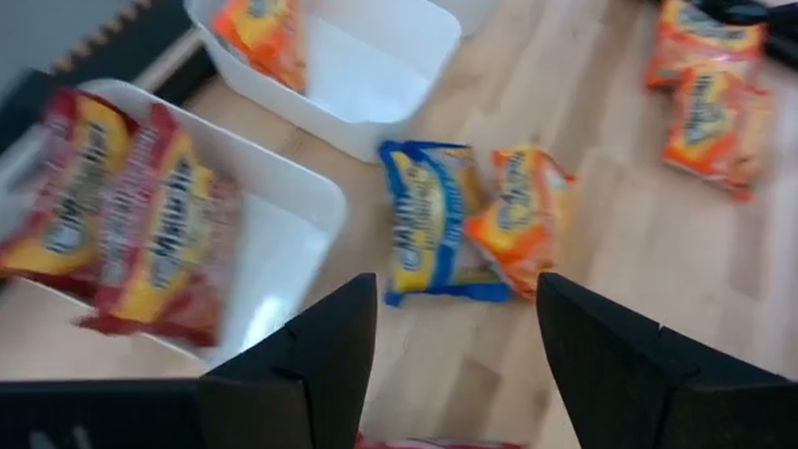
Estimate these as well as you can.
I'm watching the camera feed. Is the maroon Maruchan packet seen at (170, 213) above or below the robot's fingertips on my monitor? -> Above.
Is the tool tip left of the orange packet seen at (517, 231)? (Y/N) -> Y.
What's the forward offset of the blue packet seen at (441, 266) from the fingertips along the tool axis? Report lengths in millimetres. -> 207
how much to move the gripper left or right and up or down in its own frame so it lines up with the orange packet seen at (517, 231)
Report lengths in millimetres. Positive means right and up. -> [67, -70]
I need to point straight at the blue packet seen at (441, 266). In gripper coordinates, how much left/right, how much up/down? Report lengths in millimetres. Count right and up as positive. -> [8, -95]
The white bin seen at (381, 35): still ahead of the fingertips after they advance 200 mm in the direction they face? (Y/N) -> Y.
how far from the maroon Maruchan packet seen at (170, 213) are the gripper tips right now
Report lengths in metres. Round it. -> 0.21
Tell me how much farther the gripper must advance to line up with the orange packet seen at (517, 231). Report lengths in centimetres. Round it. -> 22
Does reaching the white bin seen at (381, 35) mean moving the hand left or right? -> left
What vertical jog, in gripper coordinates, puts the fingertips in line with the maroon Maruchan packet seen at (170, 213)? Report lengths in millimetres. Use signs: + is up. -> -28
